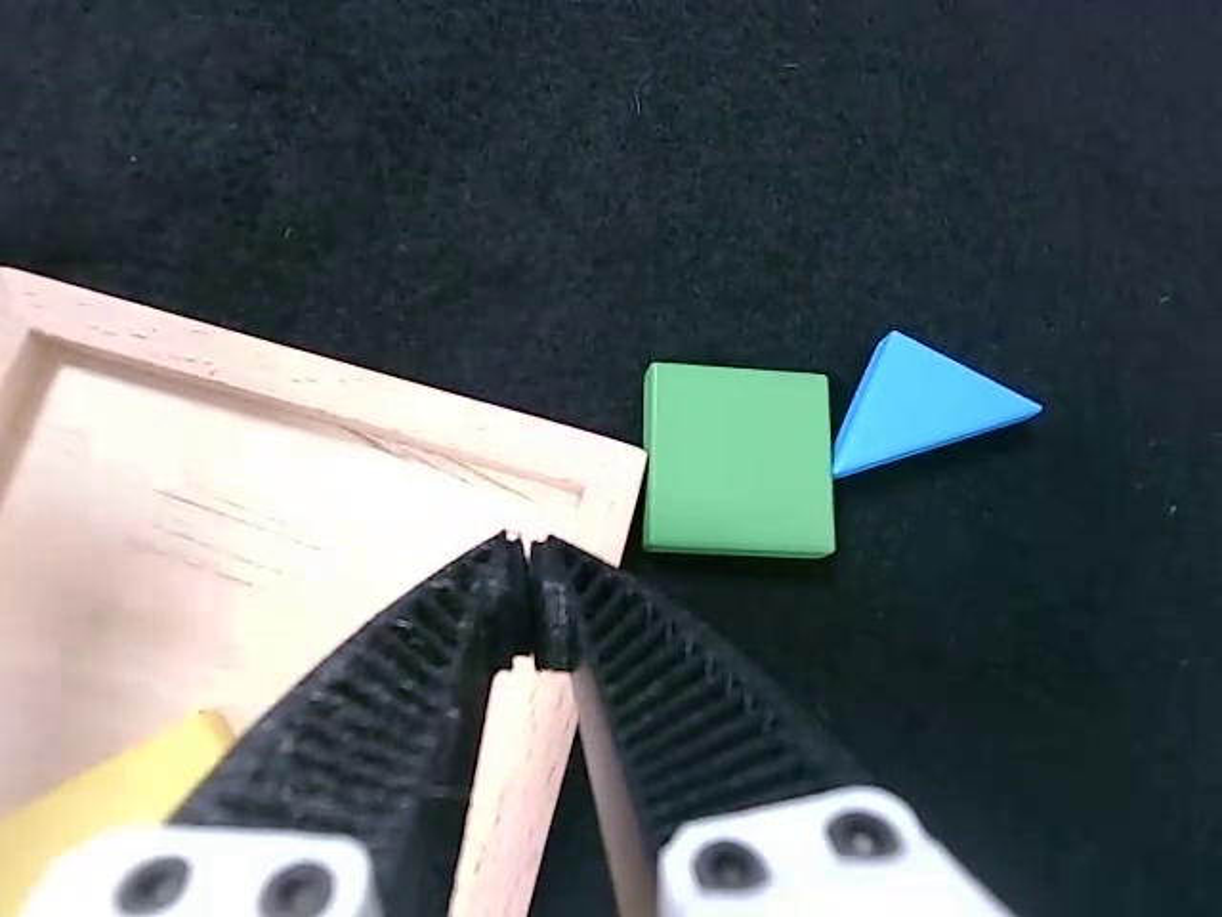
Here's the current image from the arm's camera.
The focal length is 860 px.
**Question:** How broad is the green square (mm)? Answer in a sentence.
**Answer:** Side to side, the width of the green square is about 35 mm.

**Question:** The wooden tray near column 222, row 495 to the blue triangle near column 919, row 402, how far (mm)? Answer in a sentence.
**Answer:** In the real scene, the wooden tray near column 222, row 495 and the blue triangle near column 919, row 402 are separated by 134 mm, point to point.

